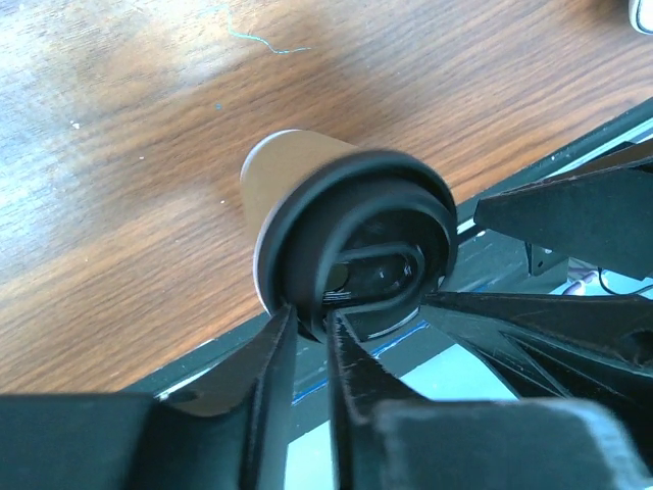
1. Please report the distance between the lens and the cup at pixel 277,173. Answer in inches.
6.8 inches.
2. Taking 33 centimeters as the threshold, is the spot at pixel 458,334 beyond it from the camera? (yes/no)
No.
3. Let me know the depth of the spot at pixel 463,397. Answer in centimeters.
44.3 centimeters.
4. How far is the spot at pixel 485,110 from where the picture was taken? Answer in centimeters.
27.3 centimeters.
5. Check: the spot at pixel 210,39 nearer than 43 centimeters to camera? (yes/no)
Yes.
